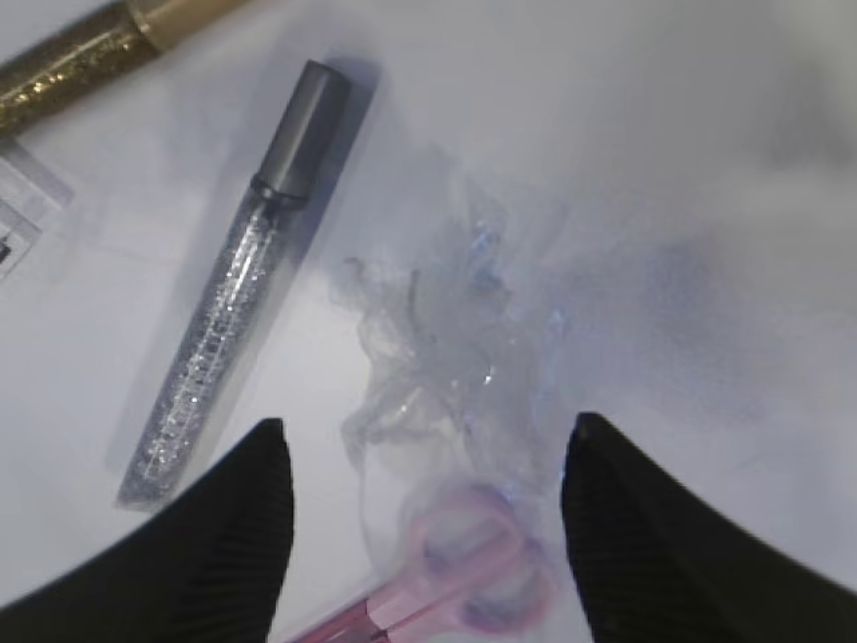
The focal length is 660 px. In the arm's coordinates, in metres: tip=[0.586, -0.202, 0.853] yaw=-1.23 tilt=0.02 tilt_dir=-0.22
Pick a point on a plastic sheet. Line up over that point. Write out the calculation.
Plastic sheet: at (449, 347)
Spot straight below the gripper: (418, 303)
Offset right in the picture ≈ 0.008 m
Offset up in the picture ≈ -0.012 m
Picture right, in the arm's axes = (cos(yaw), sin(yaw)) = (cos(-1.23), sin(-1.23)) = (0.334, -0.942)
Picture up, in the arm's axes = (-sin(yaw), cos(yaw)) = (0.942, 0.334)
Move = offset right · picture right + offset up · picture up = 0.008 · (0.334, -0.942) + (-0.012) · (0.942, 0.334) = (-0.009, -0.012) m
New position = tip + move = (0.586, -0.202) + (-0.009, -0.012) = (0.577, -0.214) m
Length of the move = √((-0.009)² + (-0.012)²) = 0.015 m
Lined up before moving (within 0.02 m)? 0.015 < 0.02, so yes
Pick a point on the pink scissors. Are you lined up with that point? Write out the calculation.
Pink scissors: at (468, 583)
Spot straight below the gripper: (418, 303)
Offset right in the picture ≈ 0.015 m
Offset up in the picture ≈ -0.087 m
Picture right, in the arm's axes = (cos(yaw), sin(yaw)) = (cos(-1.23), sin(-1.23)) = (0.334, -0.942)
Picture up, in the arm's axes = (-sin(yaw), cos(yaw)) = (0.942, 0.334)
Move = offset right · picture right + offset up · picture up = 0.015 · (0.334, -0.942) + (-0.087) · (0.942, 0.334) = (-0.077, -0.043) m
New position = tip + move = (0.586, -0.202) + (-0.077, -0.043) = (0.509, -0.245) m
Length of the move = √((-0.077)² + (-0.043)²) = 0.088 m
Lined up (within 0.02 m)? 0.088 ≥ 0.02, so no
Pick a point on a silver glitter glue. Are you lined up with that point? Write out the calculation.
Silver glitter glue: at (235, 300)
Spot straight below the gripper: (418, 303)
Offset right in the picture ≈ -0.046 m
Offset up in the picture ≈ 0.006 m
Picture right, in the arm's axes = (cos(yaw), sin(yaw)) = (cos(-1.23), sin(-1.23)) = (0.334, -0.942)
Picture up, in the arm's axes = (-sin(yaw), cos(yaw)) = (0.942, 0.334)
Move = offset right · picture right + offset up · picture up = -0.046 · (0.334, -0.942) + 0.006 · (0.942, 0.334) = (-0.010, 0.045) m
New position = tip + move = (0.586, -0.202) + (-0.010, 0.045) = (0.576, -0.157) m
Length of the move = √((-0.010)² + 0.045²) = 0.046 m
Lined up (within 0.02 m)? 0.046 ≥ 0.02, so no
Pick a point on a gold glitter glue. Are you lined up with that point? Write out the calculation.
Gold glitter glue: at (94, 47)
Spot straight below the gripper: (418, 303)
Offset right in the picture ≈ -0.071 m
Offset up in the picture ≈ 0.063 m
Picture right, in the arm's axes = (cos(yaw), sin(yaw)) = (cos(-1.23), sin(-1.23)) = (0.334, -0.942)
Picture up, in the arm's axes = (-sin(yaw), cos(yaw)) = (0.942, 0.334)
Move = offset right · picture right + offset up · picture up = -0.071 · (0.334, -0.942) + 0.063 · (0.942, 0.334) = (0.036, 0.088) m
New position = tip + move = (0.586, -0.202) + (0.036, 0.088) = (0.622, -0.114) m
Length of the move = √(0.036² + 0.088²) = 0.095 m
Lined up (within 0.02 m)? 0.095 ≥ 0.02, so no
